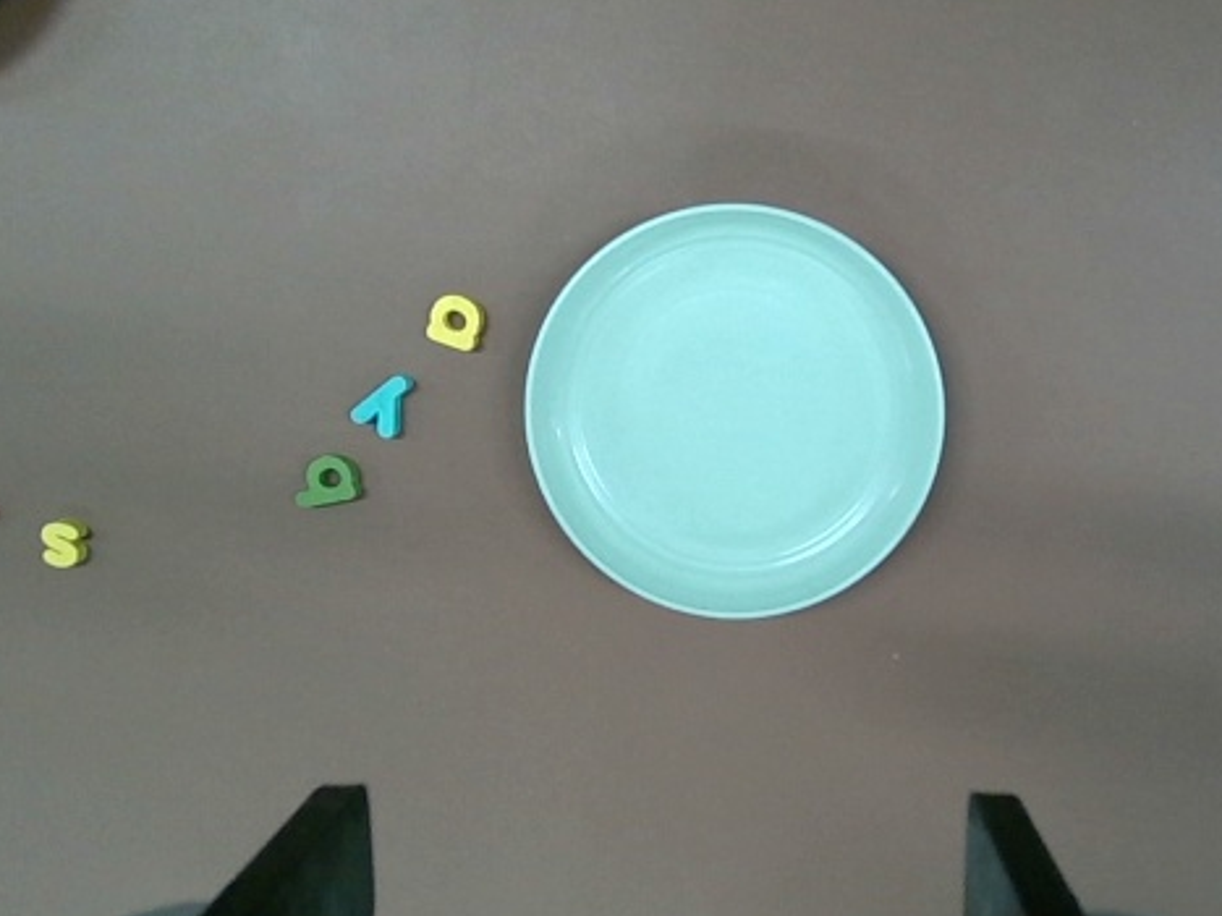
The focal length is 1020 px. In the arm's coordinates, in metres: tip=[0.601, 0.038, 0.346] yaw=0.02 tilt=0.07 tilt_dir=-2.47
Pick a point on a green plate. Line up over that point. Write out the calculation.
Green plate: at (731, 406)
Where the gripper would land: (756, 456)
Gap right in the image ≈ -0.012 m
Gap up in the image ≈ 0.024 m
Image right, in the arm's axes = (cos(yaw), sin(yaw)) = (cos(0.02), sin(0.02)) = (1.000, 0.020)
Image up, in the arm's axes = (-sin(yaw), cos(yaw)) = (-0.020, 1.000)
Move = gap right * image right + gap up * image up = -0.012 * (1.000, 0.020) + 0.024 * (-0.020, 1.000) = (-0.012, 0.024) m
Goal = tip + move = (0.601, 0.038) + (-0.012, 0.024) = (0.589, 0.062) m
Length of the move = sqrt((-0.012)^2 + 0.024^2) = 0.027 m
Lined up already (within 0.02 m)? 0.027 >= 0.02, so no
